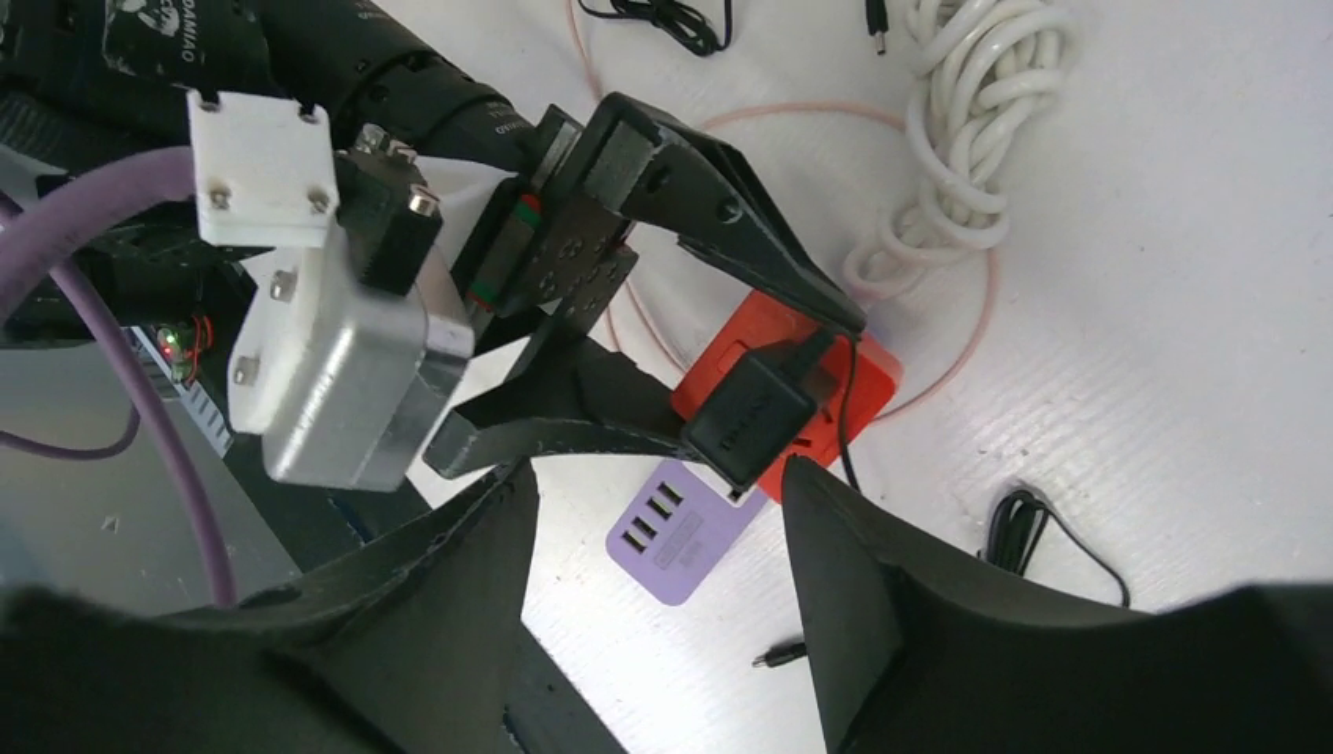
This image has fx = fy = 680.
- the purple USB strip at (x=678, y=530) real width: 0.05 m
